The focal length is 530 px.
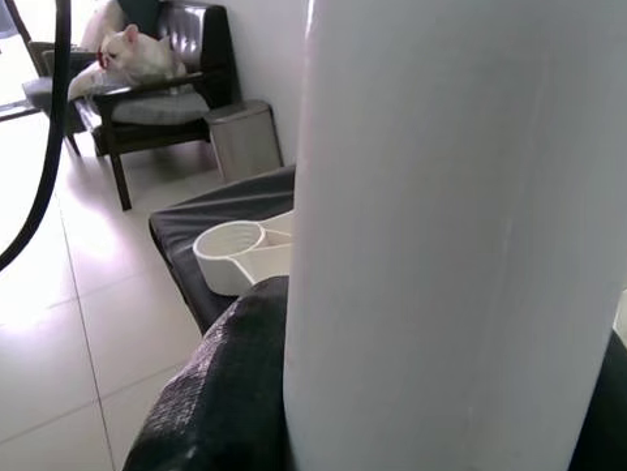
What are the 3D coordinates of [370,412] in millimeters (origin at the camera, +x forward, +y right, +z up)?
(53, 6, -18)

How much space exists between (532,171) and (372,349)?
2.5 centimetres

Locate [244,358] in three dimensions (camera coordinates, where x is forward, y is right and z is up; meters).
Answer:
(0.063, -0.008, -0.015)

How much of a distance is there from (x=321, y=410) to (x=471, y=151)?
0.032 meters

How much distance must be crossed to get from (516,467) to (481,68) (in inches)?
1.64

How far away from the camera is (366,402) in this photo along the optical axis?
5.3 centimetres

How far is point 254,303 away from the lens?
7.3 cm

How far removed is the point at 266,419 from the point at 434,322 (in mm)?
21

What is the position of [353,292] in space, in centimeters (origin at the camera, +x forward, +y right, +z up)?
(5.4, 0.4, -0.6)

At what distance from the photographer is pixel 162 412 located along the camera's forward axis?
59 millimetres

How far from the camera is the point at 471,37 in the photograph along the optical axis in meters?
0.052

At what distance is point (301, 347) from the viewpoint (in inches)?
2.27

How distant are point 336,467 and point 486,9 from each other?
1.95 inches

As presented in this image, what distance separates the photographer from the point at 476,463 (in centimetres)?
5.2

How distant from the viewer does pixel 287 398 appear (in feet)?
0.197

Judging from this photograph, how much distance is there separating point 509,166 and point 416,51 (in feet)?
0.050

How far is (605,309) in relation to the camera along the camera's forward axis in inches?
2.21

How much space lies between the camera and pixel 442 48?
5.3cm
